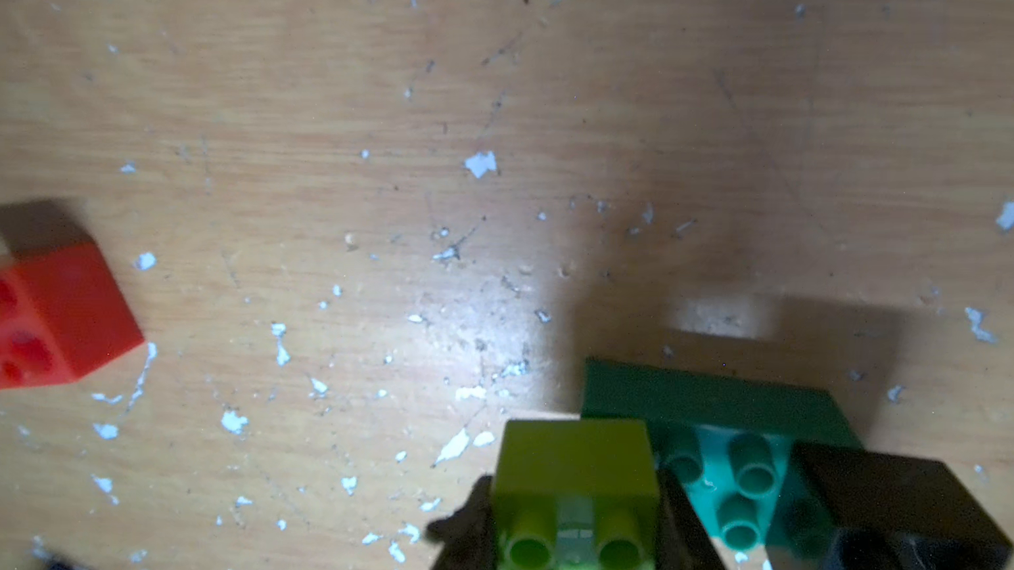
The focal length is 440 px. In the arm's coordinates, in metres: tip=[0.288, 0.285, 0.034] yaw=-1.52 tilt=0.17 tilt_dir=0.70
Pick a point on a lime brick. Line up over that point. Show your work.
Lime brick: at (576, 463)
Spot straight below the gripper: (564, 497)
Offset right in the picture ≈ 0.003 m
Offset up in the picture ≈ 0.016 m
Picture right, in the arm's axes = (cos(yaw), sin(yaw)) = (cos(-1.52), sin(-1.52)) = (0.051, -0.999)
Picture up, in the arm's axes = (-sin(yaw), cos(yaw)) = (0.999, 0.051)
Move = offset right × picture right + offset up × picture up = 0.003 × (0.051, -0.999) + 0.016 × (0.999, 0.051) = (0.016, -0.002) m
New position = tip + move = (0.288, 0.285) + (0.016, -0.002) = (0.304, 0.283) m
Distance to move = √(0.016² + (-0.002)²) = 0.016 m
Lined up already (within 0.02 m)? 0.016 < 0.02, so yes
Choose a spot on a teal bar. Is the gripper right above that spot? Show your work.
Teal bar: at (709, 401)
Spot straight below the gripper: (564, 497)
Offset right in the picture ≈ 0.033 m
Offset up in the picture ≈ 0.013 m
Picture right, in the arm's axes = (cos(yaw), sin(yaw)) = (cos(-1.52), sin(-1.52)) = (0.051, -0.999)
Picture up, in the arm's axes = (-sin(yaw), cos(yaw)) = (0.999, 0.051)
Move = offset right × picture right + offset up × picture up = 0.033 × (0.051, -0.999) + 0.013 × (0.999, 0.051) = (0.015, -0.032) m
New position = tip + move = (0.288, 0.285) + (0.015, -0.032) = (0.303, 0.253) m
Distance to move = √(0.015² + (-0.032)²) = 0.035 m
Lined up (within 0.02 m)? 0.035 ≥ 0.02, so no
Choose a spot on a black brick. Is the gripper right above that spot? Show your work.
Black brick: at (899, 525)
Spot straight below the gripper: (564, 497)
Offset right in the picture ≈ 0.059 m
Offset up in the picture ≈ 0.013 m (as if seen from straight overhead; perspective puts the point's pixel below the landing spot)
Picture right, in the arm's axes = (cos(yaw), sin(yaw)) = (cos(-1.52), sin(-1.52)) = (0.051, -0.999)
Picture up, in the arm's axes = (-sin(yaw), cos(yaw)) = (0.999, 0.051)
Move = offset right × picture right + offset up × picture up = 0.059 × (0.051, -0.999) + 0.013 × (0.999, 0.051) = (0.016, -0.058) m
New position = tip + move = (0.288, 0.285) + (0.016, -0.058) = (0.304, 0.227) m
Distance to move = √(0.016² + (-0.058)²) = 0.060 m
Lined up (within 0.02 m)? 0.060 ≥ 0.02, so no
